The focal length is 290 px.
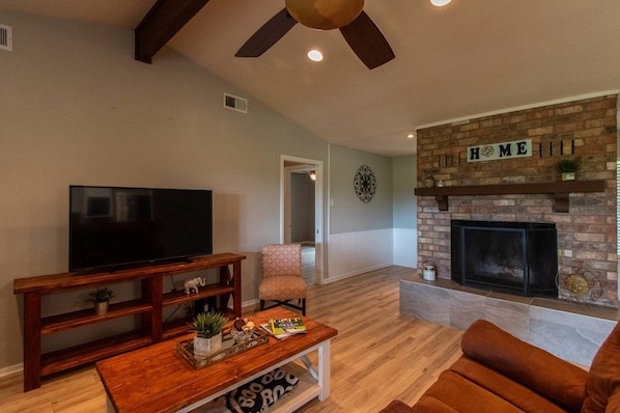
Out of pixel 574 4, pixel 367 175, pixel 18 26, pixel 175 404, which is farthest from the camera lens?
pixel 367 175

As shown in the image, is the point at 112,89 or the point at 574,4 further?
the point at 112,89

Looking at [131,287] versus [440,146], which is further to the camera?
[440,146]

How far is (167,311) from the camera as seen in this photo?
10.4ft

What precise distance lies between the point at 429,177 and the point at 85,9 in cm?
391

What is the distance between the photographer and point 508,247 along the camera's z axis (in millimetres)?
3153

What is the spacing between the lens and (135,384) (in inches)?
57.9

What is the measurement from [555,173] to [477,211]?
0.80 m

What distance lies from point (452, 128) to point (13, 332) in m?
4.76

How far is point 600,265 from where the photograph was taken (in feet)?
8.82

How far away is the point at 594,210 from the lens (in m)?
2.70

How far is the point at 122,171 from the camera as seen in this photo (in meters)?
2.85

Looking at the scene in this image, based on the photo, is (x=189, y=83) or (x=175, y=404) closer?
(x=175, y=404)

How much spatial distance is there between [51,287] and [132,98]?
1.83 m

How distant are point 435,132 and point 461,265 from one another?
1.68 meters

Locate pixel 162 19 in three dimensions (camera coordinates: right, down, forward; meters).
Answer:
(-1.24, -1.58, 2.42)

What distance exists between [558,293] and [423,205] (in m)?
1.61

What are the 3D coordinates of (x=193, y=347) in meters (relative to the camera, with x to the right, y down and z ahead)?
(-0.70, 0.84, 1.76)

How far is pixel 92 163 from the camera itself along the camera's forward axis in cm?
269

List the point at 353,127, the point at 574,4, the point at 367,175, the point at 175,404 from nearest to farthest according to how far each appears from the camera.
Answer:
the point at 175,404 < the point at 574,4 < the point at 353,127 < the point at 367,175

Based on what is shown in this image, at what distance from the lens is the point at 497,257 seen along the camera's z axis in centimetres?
322

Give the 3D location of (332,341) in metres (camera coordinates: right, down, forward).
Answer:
(0.22, 1.32, 2.87)

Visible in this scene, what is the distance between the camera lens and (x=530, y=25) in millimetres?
2070
